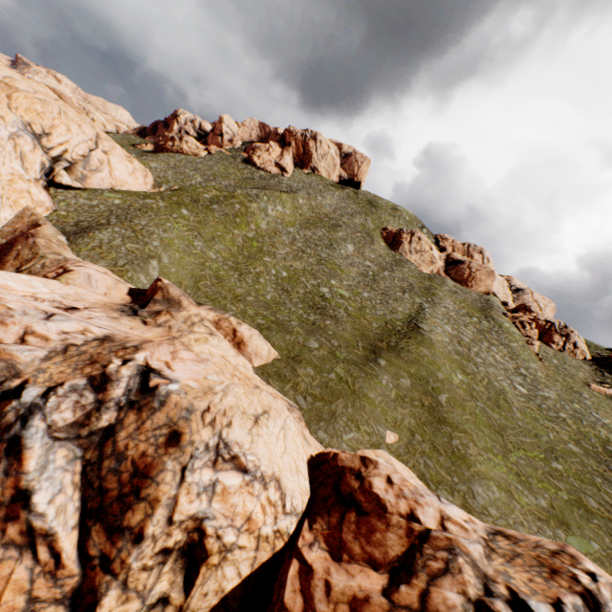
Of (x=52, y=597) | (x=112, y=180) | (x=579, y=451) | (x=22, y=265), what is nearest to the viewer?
(x=52, y=597)

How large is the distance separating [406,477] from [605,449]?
27.7 meters

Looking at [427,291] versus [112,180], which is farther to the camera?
[427,291]

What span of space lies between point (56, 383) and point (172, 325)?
9.71 m

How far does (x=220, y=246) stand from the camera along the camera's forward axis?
1500 inches

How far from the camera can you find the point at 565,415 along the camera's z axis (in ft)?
103

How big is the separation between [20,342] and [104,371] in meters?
3.91

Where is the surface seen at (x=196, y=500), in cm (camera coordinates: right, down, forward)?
(-340, 605, 951)

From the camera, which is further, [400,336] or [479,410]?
[400,336]

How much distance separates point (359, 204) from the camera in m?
78.1

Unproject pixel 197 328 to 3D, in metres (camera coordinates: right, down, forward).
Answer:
(-7.56, 1.57, 21.31)

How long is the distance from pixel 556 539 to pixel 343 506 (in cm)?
1469

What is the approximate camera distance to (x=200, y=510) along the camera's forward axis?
376 inches

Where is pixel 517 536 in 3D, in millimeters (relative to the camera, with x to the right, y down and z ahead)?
(7911, 8626, 11430)

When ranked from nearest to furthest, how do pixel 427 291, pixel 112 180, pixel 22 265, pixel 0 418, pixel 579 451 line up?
pixel 0 418, pixel 22 265, pixel 579 451, pixel 112 180, pixel 427 291

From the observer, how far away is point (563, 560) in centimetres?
1004

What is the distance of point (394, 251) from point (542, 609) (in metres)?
59.2

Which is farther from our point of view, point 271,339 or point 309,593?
point 271,339

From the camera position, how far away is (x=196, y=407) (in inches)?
418

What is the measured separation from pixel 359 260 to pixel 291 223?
13.4 meters

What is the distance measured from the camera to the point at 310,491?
1260 centimetres

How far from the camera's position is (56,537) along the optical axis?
27.0 ft

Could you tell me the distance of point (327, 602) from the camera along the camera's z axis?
352 inches
